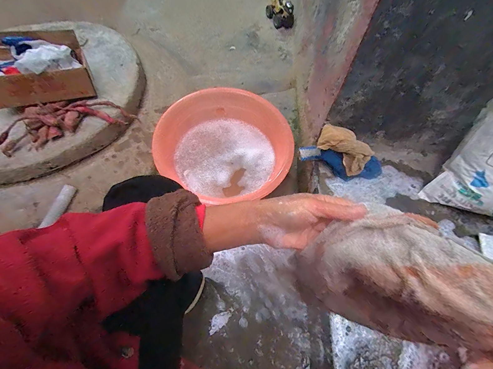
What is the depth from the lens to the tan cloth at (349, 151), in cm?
69.3
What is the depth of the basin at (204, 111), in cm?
82.6
